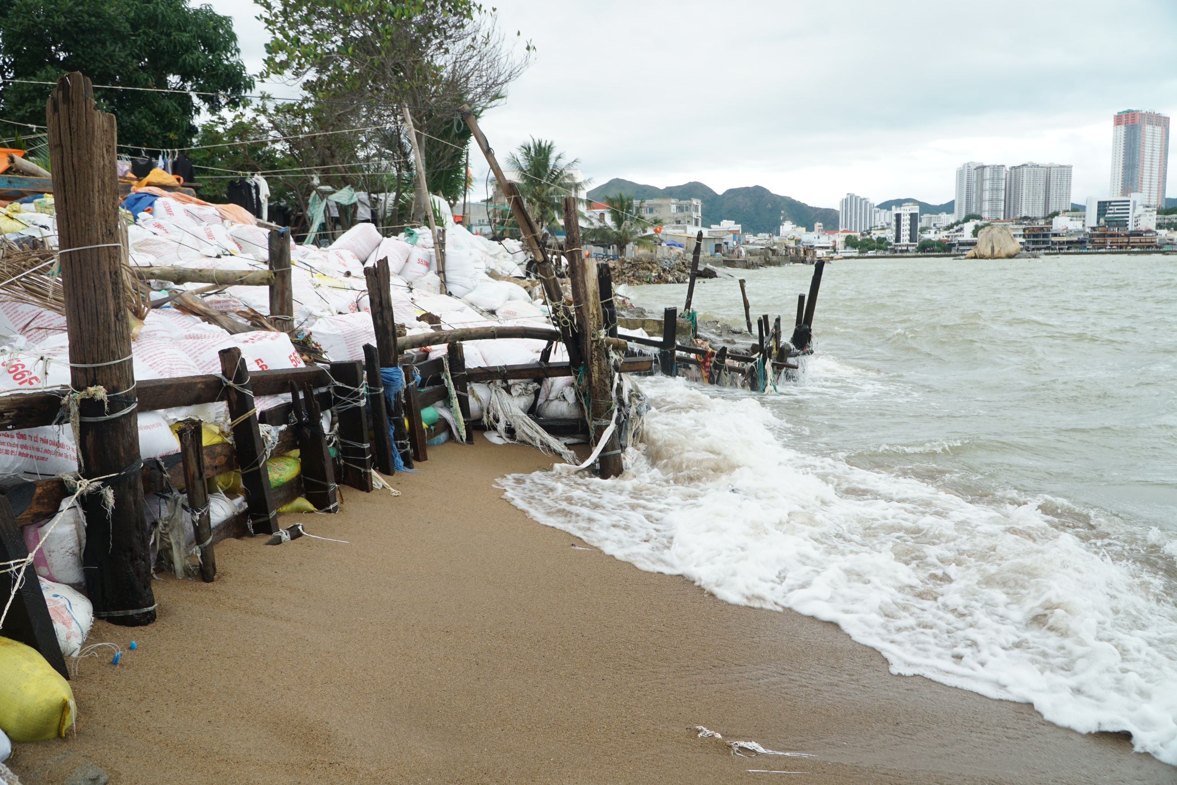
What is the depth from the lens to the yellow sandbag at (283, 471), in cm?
445.7
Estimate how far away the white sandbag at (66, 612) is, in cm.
273.2
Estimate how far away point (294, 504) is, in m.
4.523
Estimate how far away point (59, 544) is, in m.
2.924
